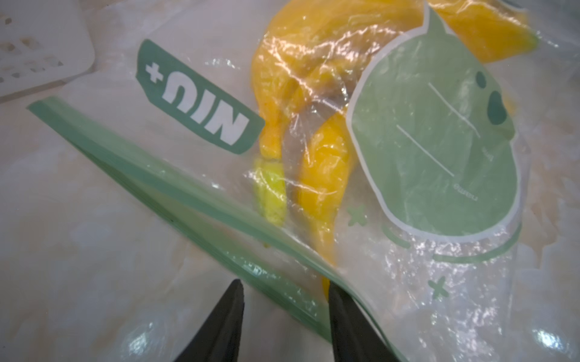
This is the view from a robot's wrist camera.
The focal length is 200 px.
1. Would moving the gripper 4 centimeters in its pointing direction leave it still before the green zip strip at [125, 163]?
yep
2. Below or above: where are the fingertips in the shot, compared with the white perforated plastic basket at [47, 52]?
below
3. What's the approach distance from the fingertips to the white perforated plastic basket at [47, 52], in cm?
approximately 8.3 centimeters
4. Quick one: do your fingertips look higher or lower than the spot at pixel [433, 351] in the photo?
higher
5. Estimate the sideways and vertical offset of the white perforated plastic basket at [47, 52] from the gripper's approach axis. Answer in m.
left: 0.149 meters, then up: 0.096 meters
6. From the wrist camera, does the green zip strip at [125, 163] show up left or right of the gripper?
left
